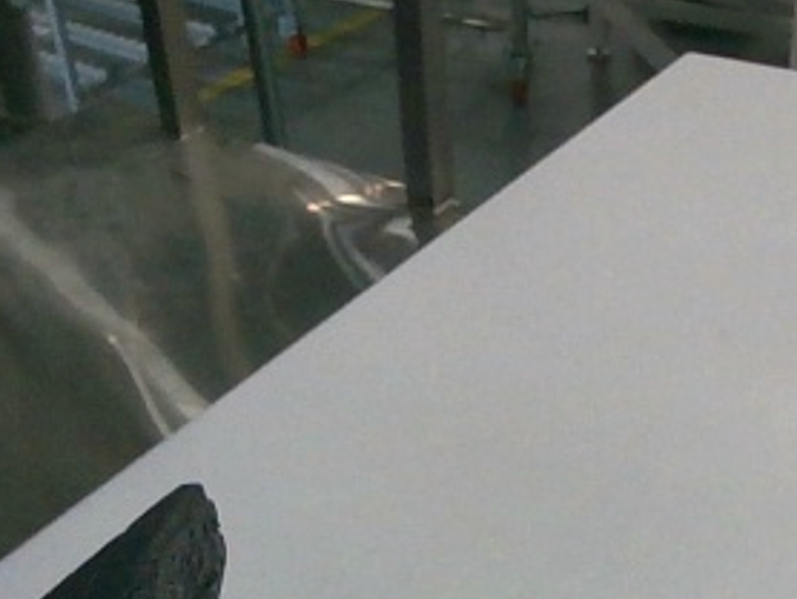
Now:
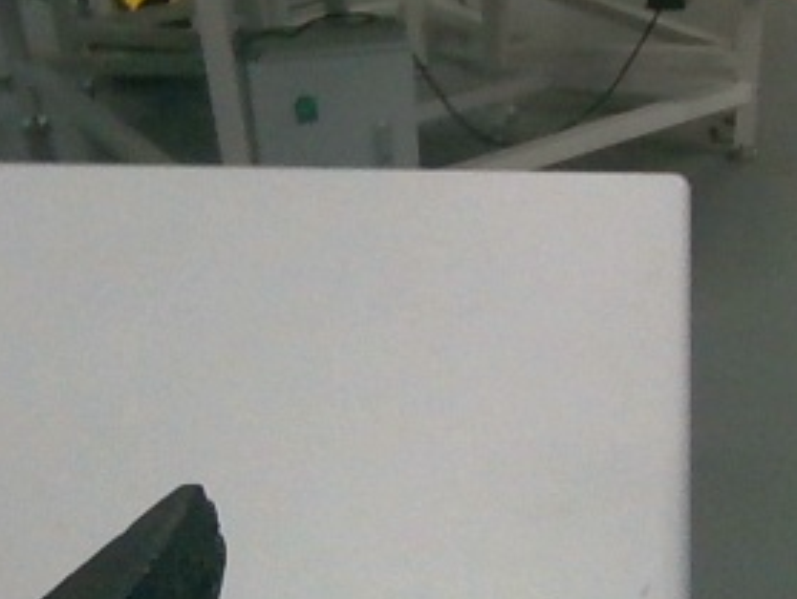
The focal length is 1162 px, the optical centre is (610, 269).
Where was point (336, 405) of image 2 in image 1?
out of view
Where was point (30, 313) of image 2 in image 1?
[766, 177]
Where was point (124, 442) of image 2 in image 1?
out of view
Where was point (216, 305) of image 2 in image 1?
out of view
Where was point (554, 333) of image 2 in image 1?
out of view
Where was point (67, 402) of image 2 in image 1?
out of view
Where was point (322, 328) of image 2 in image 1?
out of view
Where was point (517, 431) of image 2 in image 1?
out of view
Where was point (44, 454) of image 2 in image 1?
out of view
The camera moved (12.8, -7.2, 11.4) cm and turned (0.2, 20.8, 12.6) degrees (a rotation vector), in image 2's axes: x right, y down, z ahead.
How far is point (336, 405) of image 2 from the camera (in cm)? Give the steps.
Same point in image 1: out of view, so can't triangulate
Estimated depth: about 55.3 cm
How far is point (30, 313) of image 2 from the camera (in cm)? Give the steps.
Same point in image 1: (766, 177)
Lens distortion: small
Without the rotation = (766, 177) rotated by (-0.2, -20.8, -12.6) degrees = (318, 194)
Parallax in x = 318 - 30 = 288 px
Pixels from centre = 318 - 610 = -292 px
Depth = (focal length * move right - pixels from centre * move ahead) / parallax = (1162 * 12.8 - (-292) * 11.4) / 288 = (14873.6 - (-3328.8)) / 288 = 18202.4 / 288 = 63.2 cm
